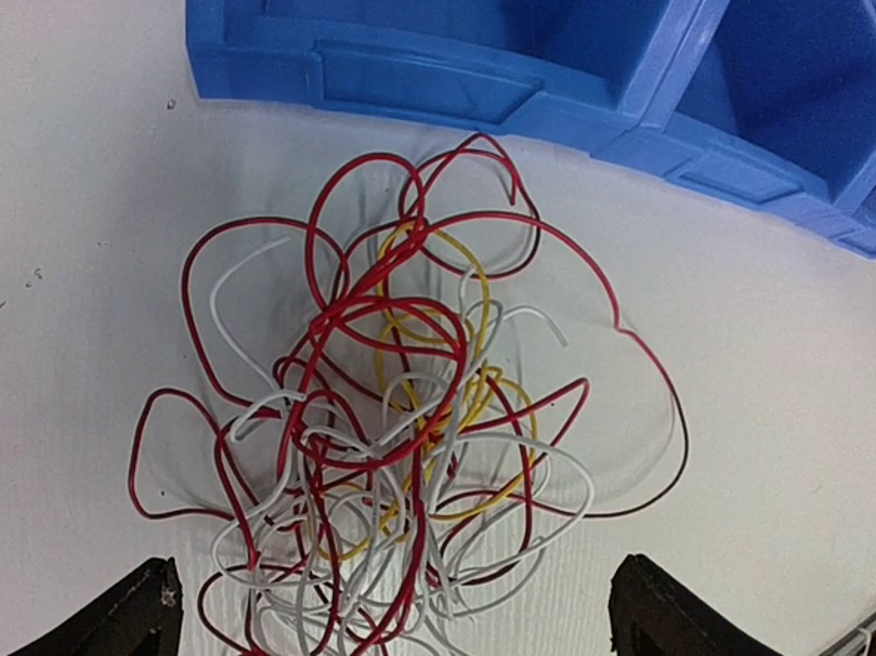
1. Report the horizontal and vertical correction that brings the gripper in line with the three-part blue bin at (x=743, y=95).
a: 21.5cm right / 12.1cm down b: 21.5cm left / 12.1cm down c: 21.5cm right / 12.1cm up d: 21.5cm left / 12.1cm up
c
2. Depth reading at the three-part blue bin?
a: 16.5cm b: 23.8cm c: 34.3cm d: 49.4cm
b
